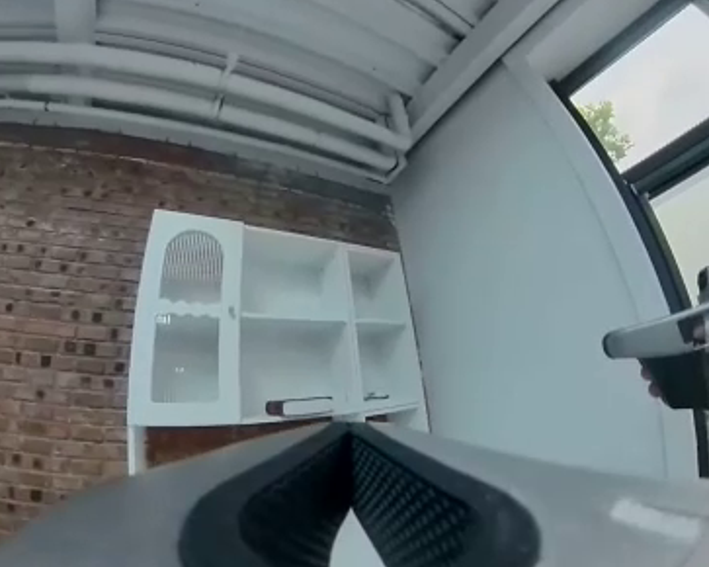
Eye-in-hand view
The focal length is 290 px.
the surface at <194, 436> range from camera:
897 millimetres
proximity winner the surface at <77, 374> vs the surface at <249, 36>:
the surface at <77, 374>
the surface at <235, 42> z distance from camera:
1131 millimetres
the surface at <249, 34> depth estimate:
1114 millimetres
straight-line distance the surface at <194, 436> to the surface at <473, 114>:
1902 millimetres
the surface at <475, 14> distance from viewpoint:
1109 millimetres
